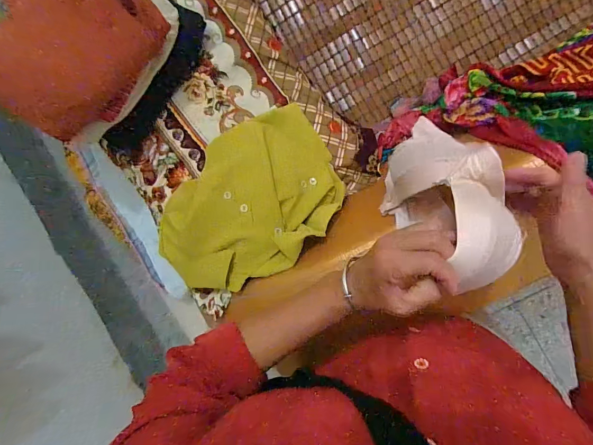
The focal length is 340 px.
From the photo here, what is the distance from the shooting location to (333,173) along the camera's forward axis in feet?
1.924

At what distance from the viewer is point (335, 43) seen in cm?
71.7

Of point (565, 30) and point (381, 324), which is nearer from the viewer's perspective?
point (381, 324)

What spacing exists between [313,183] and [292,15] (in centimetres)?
40.9

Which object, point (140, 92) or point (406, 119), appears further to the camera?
point (406, 119)

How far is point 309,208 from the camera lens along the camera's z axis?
565 millimetres

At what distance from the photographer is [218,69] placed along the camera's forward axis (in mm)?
627

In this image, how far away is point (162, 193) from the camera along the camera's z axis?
61.9cm

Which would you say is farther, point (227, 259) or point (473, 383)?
point (227, 259)

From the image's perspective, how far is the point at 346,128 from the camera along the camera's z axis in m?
0.653

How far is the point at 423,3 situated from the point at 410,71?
0.442 feet

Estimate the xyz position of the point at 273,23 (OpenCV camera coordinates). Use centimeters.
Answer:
(-4.7, -42.3, 72.8)

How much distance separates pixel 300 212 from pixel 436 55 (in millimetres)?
453

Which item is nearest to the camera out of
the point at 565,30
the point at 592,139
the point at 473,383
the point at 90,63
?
the point at 473,383

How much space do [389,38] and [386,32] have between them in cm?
1.4

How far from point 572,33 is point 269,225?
679 millimetres

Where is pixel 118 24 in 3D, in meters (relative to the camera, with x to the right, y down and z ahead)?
(-0.261, -0.292, 0.520)

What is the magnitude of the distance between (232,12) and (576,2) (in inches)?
25.60

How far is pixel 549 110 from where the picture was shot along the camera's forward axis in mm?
459

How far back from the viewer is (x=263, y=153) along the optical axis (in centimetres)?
54.0

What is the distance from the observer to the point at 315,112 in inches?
25.25

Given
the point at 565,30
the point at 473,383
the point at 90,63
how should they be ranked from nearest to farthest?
the point at 473,383 < the point at 90,63 < the point at 565,30

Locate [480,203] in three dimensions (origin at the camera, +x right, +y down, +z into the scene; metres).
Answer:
(0.178, -0.018, 0.319)
